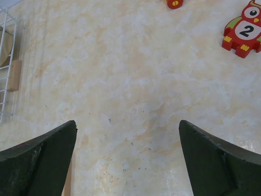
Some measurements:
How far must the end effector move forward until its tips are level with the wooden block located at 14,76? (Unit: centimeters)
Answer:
22.8
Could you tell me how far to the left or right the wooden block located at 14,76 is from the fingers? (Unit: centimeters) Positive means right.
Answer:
-27.4
